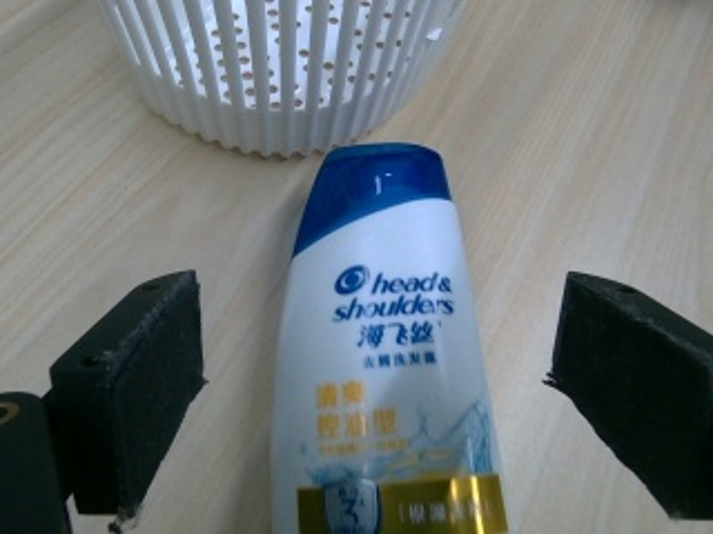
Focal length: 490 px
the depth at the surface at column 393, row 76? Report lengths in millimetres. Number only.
161
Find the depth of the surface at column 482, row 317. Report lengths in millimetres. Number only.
172
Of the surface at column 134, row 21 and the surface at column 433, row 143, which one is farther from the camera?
surface at column 433, row 143
